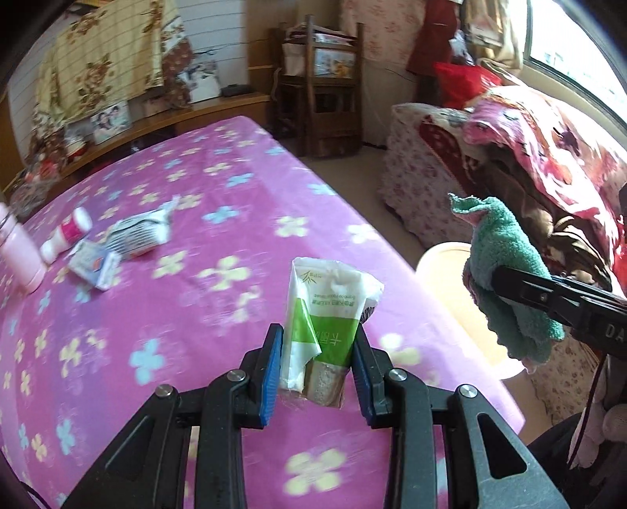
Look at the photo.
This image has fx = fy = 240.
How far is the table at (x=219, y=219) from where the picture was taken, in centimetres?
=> Roughly 28.2 cm.
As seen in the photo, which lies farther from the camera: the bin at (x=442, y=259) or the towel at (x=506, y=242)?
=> The bin.
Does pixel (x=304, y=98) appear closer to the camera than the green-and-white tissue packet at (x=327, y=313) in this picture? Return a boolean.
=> False
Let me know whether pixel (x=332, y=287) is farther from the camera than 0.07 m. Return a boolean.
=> True
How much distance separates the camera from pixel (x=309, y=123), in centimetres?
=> Roughly 115.7 cm.
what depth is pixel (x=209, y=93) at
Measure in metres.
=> Roughly 1.111 m.
